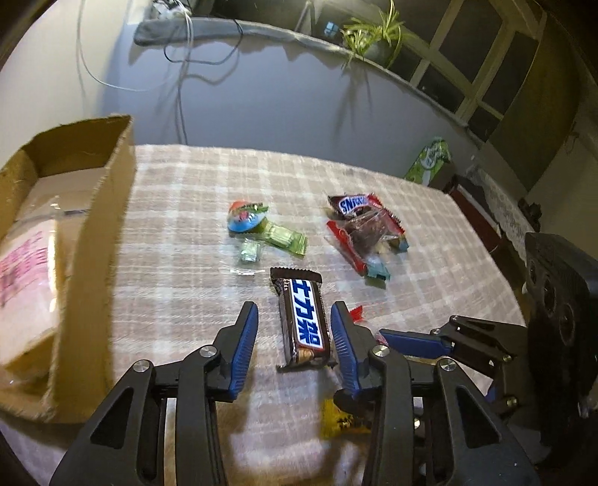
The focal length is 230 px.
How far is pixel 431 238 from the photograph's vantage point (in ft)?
0.988

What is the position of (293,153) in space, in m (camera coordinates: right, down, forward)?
(-0.006, -0.319, 0.734)

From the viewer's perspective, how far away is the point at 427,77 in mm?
1160

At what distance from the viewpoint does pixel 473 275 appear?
0.285m

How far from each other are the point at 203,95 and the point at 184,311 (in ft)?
2.018

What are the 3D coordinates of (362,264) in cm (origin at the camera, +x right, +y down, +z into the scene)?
(6.2, 1.5, 20.7)

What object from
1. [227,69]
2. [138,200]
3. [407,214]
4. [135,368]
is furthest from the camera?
[227,69]

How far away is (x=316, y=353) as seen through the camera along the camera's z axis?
0.425 feet

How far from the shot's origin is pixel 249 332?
0.100 m

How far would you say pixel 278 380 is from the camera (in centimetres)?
12.9

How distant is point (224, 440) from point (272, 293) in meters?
0.112

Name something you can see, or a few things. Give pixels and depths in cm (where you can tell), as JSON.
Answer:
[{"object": "chocolate bar", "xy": [305, 322], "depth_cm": 14.2}, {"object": "cardboard box", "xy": [93, 209]}]

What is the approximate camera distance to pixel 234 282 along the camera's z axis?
16.6 cm

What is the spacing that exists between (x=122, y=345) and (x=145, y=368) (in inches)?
2.89

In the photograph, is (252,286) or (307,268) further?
(307,268)

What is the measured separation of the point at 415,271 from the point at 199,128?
66.1cm

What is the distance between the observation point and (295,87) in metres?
0.550

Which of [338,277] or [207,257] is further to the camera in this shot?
[338,277]
